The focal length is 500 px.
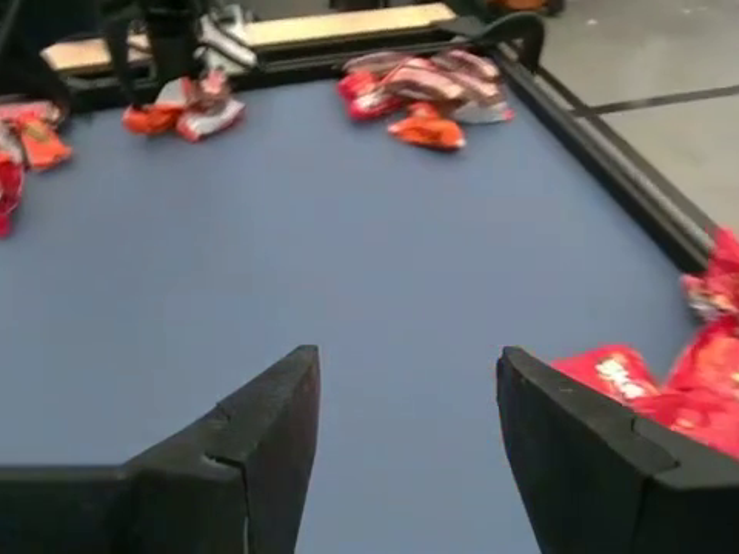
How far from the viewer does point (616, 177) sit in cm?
44.2

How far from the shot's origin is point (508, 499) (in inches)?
10.77

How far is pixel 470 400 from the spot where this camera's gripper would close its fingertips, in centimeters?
22.0

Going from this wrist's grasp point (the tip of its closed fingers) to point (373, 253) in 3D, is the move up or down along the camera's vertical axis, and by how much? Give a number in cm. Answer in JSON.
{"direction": "up", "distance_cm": 3.8}

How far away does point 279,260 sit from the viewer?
1.285 feet

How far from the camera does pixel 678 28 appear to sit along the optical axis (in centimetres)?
278.3

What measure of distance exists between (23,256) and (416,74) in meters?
0.392

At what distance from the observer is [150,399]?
1.019ft

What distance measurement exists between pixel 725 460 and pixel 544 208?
40.1cm

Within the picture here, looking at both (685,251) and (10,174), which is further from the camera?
(10,174)

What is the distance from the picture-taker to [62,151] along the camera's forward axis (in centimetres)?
46.2

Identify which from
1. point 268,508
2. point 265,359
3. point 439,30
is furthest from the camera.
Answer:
point 439,30

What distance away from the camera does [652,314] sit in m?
0.361

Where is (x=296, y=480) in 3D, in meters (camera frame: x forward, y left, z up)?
(0.083, 0.012, -0.034)

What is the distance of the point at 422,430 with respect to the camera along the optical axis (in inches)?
11.82

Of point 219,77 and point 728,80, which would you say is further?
point 728,80

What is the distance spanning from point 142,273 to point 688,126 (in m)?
2.381

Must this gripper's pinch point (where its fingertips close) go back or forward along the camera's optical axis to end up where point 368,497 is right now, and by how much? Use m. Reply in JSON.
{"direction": "forward", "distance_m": 0.164}

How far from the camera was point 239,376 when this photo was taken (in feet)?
1.060

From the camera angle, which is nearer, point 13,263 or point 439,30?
point 13,263

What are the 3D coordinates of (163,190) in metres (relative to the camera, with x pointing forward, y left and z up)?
(0.446, 0.186, 0.078)

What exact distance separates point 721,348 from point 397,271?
22.2 cm

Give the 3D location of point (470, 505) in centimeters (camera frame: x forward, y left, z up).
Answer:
(27.1, -5.5, -12.5)

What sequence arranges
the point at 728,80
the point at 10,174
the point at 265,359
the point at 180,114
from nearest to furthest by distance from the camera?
the point at 265,359 < the point at 10,174 < the point at 180,114 < the point at 728,80

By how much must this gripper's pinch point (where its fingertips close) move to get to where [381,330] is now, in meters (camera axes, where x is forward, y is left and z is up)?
(0.240, 0.002, -0.018)

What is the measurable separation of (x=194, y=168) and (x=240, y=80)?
15.0 cm

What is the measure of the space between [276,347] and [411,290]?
108 mm
